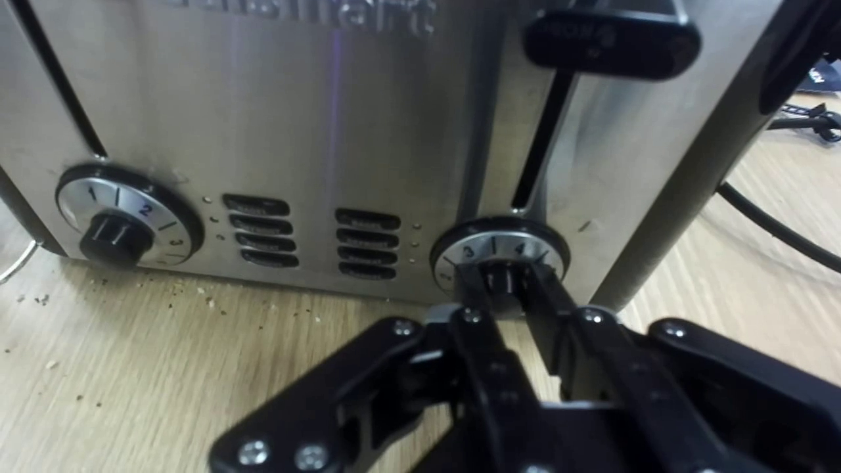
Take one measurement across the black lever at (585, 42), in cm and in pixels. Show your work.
Actual size ≈ 3.2 cm
Edges: (522, 40), (701, 48)
Apparent size = √((701 - 522)² + (48 - 40)²) = 179 px
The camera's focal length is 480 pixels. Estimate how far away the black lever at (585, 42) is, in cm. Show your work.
Depth = focal length · actual size / apparent size = 480 · 3.2 / 179 = 8.6 cm
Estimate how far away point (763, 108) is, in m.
0.122
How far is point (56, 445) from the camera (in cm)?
17.4
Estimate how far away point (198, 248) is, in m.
0.186
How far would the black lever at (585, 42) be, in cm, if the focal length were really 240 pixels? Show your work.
Depth = focal length · actual size / apparent size = 240 · 3.2 / 179 = 4.3 cm
